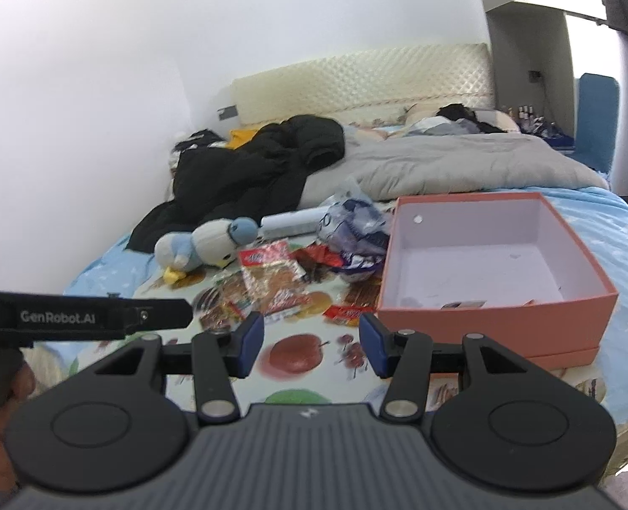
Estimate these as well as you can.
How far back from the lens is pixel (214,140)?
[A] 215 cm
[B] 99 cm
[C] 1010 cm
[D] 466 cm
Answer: [A] 215 cm
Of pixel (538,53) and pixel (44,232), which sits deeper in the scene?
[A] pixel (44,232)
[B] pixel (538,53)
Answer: [B] pixel (538,53)
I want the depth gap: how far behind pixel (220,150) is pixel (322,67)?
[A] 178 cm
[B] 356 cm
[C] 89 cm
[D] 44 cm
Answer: [C] 89 cm
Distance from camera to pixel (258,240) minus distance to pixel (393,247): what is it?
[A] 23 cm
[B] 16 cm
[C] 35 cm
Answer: [C] 35 cm
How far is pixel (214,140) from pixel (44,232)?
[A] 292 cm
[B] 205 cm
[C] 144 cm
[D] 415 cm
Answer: [C] 144 cm
